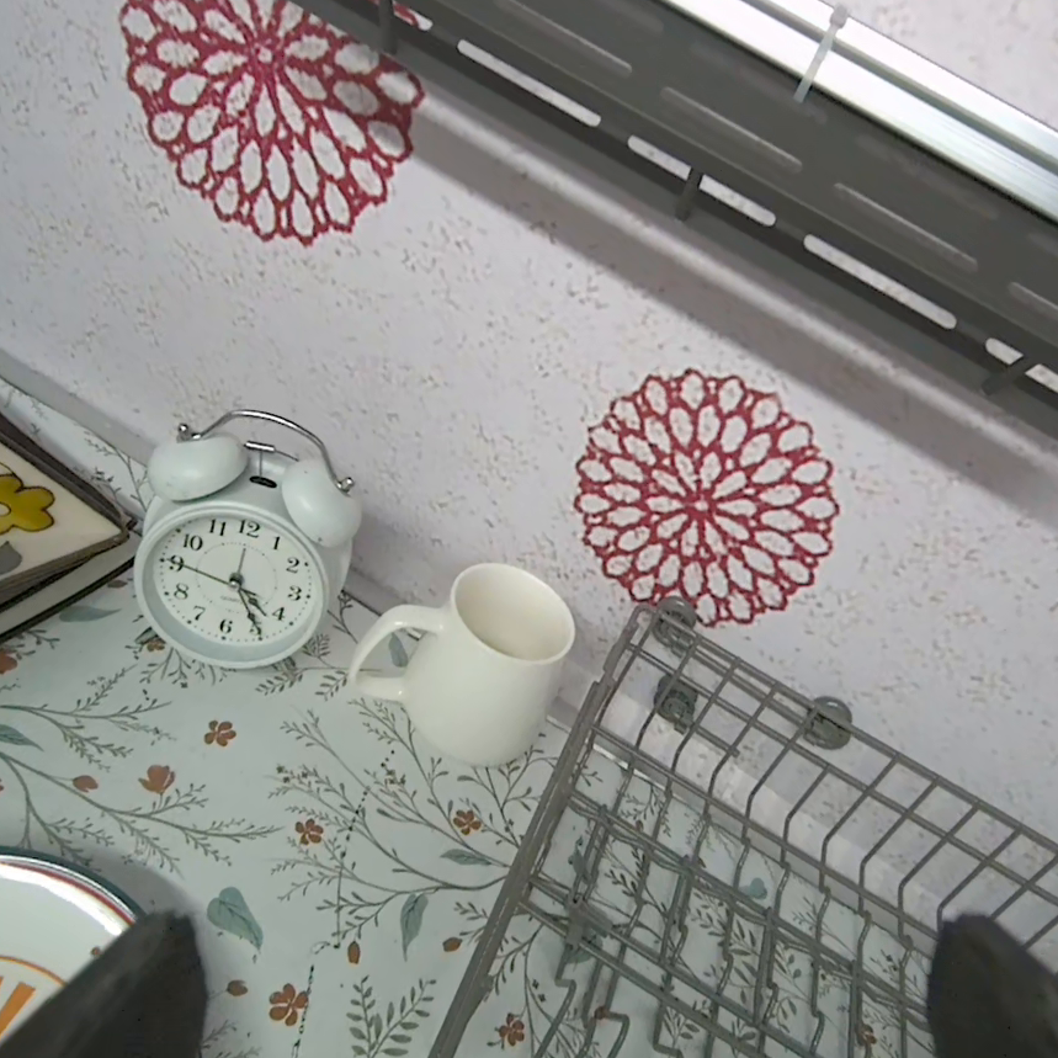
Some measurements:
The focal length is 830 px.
Query: Estimate the mug at (474,687)'s real width, not how big it looks in the image. Use a full sentence.
Result: A grasp on the mug at (474,687) requires a jaw opening of about 104 mm.
Query: What's the as-the-crow-flies distance from the round white alarm clock at (253,514) to the mug at (474,687)? Use a full sentence.
Result: The round white alarm clock at (253,514) and the mug at (474,687) sit about 154 mm from each other.
